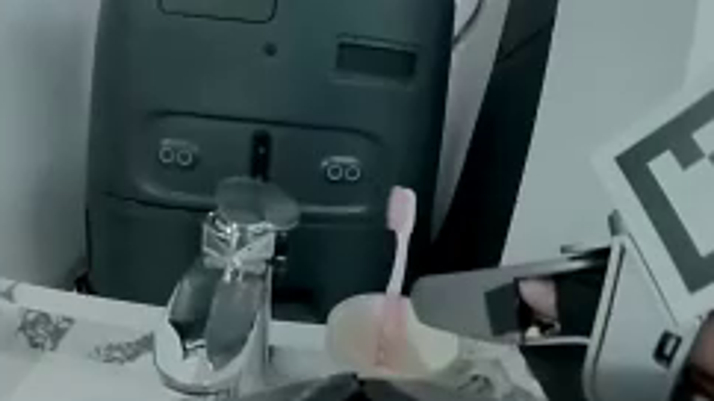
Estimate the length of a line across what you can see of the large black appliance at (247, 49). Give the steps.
Real size ≈ 51.1 cm
Edges: (97, 34), (447, 70)
Size in pixels = sqrt((447 - 97)^2 + (70 - 34)^2) = 352 px
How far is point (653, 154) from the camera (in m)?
0.126
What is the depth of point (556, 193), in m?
0.493
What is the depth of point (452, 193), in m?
0.955
